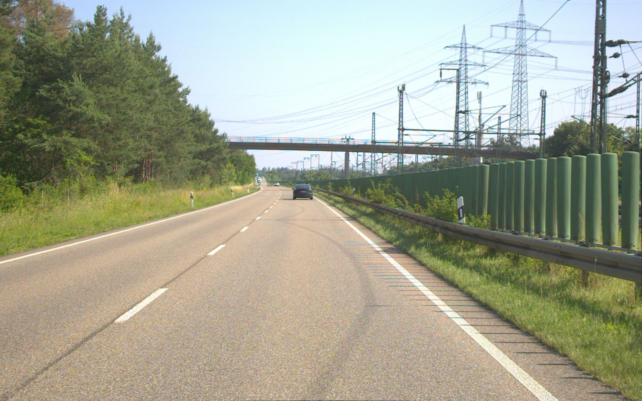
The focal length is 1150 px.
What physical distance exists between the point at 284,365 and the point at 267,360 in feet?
0.84

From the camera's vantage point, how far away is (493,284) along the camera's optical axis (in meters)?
16.1

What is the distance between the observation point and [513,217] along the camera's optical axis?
20.7 m

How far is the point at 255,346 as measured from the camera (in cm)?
1074

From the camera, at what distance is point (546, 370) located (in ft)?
31.2

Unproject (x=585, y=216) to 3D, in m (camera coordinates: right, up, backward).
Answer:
(3.76, -0.28, -16.18)

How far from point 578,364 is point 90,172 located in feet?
173

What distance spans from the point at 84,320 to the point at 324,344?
315 centimetres

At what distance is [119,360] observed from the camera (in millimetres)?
9880

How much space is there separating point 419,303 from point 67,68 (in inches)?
2068

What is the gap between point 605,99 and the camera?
4826cm

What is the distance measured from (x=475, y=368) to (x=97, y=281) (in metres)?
9.15

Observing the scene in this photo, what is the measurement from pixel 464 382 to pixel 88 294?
795cm

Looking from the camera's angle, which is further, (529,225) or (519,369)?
(529,225)

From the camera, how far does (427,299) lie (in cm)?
1512

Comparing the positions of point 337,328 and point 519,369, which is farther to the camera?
point 337,328

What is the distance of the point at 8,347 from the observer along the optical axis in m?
10.6

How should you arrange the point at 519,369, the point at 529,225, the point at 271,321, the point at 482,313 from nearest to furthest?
the point at 519,369
the point at 271,321
the point at 482,313
the point at 529,225

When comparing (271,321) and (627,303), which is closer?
(271,321)

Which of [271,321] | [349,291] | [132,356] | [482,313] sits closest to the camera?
[132,356]

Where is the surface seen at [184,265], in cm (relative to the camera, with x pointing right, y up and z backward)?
(-248, -125, -2109)

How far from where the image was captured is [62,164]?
2381 inches

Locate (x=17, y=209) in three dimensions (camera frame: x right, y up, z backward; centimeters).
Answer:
(-1001, -42, -3801)
